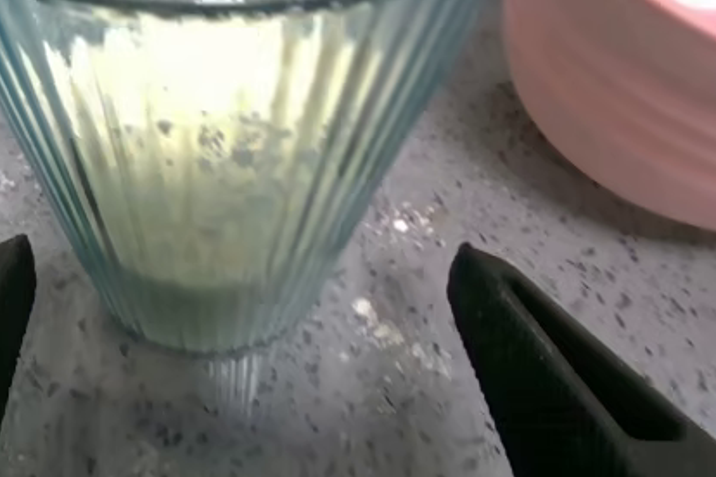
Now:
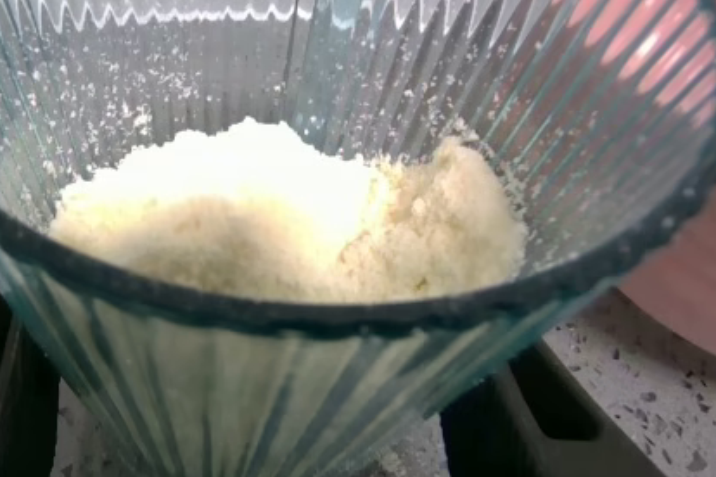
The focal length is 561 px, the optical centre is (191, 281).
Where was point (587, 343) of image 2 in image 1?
[538, 209]
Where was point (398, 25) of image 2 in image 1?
out of view
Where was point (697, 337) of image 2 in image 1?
[627, 190]
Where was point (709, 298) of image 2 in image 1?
[633, 145]
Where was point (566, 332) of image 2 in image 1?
[520, 201]
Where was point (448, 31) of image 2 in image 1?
out of view
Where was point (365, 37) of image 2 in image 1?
out of view
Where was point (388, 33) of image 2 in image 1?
out of view
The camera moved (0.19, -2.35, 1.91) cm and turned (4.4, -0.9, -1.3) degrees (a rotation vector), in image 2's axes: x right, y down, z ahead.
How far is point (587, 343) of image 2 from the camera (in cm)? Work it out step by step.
Match in image 1: (538, 209)
Lens distortion: small
With the camera's turn undone = (538, 209) rotated by (-4.4, 0.9, 1.3) degrees = (549, 260)
Parallax in y = 260 − 343 = -83 px
Pixels from centre = 260 − 281 = -21 px
Depth = (focal length × move down − pixels from centre × move ahead) ÷ parallax = (561 × (-2.35) − (-21) × 1.91) ÷ (-83) = (-1318.35 − (-40.11)) ÷ (-83) = -1278.24 ÷ (-83) = 15.4 cm
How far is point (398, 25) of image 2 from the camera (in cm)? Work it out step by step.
Match in image 1: out of view, so can't triangulate
Estimated depth ≈ 10.1 cm
